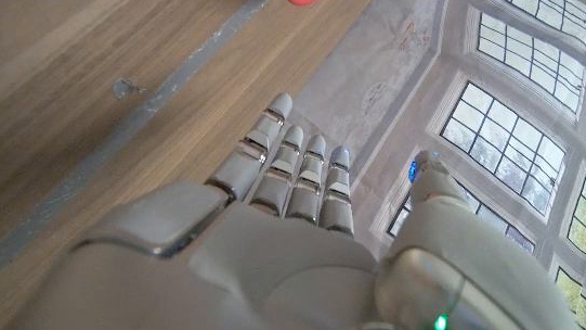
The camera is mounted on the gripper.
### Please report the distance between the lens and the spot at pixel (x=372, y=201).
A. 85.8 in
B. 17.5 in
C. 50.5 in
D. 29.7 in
B

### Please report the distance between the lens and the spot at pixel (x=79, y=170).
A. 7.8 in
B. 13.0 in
A

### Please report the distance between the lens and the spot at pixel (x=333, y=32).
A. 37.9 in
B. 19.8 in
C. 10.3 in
B

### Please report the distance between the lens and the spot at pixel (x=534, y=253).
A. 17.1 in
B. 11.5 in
A

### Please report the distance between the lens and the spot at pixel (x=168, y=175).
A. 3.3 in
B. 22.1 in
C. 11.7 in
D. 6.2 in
C

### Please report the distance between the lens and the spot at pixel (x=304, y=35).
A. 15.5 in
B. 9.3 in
A

